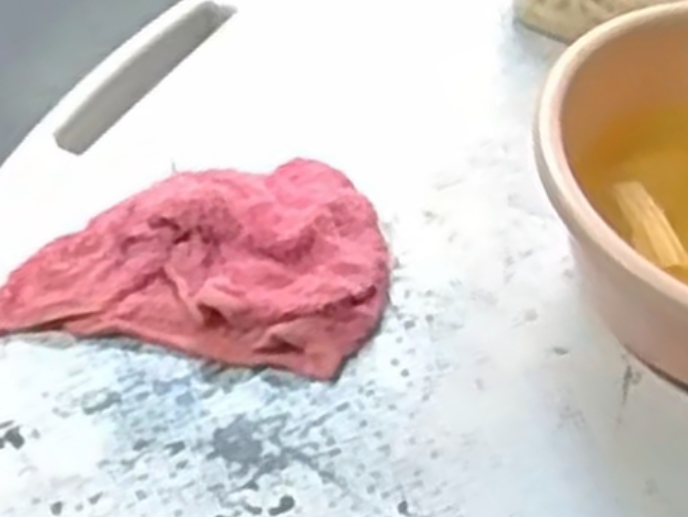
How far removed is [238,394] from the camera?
22.28 inches

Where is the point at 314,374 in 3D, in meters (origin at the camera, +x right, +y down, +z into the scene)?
(-0.014, 0.057, 0.575)

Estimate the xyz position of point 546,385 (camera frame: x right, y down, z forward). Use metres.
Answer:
(0.100, 0.063, 0.571)

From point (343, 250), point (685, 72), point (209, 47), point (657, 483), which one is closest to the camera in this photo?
point (657, 483)

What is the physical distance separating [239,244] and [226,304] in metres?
0.044

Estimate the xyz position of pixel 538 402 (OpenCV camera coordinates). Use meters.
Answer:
(0.095, 0.070, 0.563)

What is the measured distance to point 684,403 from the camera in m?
0.569

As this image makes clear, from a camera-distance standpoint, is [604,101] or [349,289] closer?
[349,289]

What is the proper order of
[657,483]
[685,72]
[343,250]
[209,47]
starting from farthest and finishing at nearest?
[209,47]
[685,72]
[343,250]
[657,483]

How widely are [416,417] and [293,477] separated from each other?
6.5cm

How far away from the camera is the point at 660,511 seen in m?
0.524

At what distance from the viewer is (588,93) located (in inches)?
27.67

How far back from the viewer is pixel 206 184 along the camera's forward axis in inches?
24.51

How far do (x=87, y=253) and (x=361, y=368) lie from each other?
0.504 feet

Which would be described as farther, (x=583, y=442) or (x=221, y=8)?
(x=221, y=8)

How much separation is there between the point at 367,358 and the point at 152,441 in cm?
11.0

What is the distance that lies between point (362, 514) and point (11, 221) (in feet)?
0.874

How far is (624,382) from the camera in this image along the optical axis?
57.6cm

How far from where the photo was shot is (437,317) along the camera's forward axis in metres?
0.603

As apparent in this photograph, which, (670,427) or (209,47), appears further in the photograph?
(209,47)

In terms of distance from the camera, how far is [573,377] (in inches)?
22.71

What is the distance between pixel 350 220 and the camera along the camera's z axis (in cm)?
61.4

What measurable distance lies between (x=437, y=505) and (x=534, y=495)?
0.149 ft
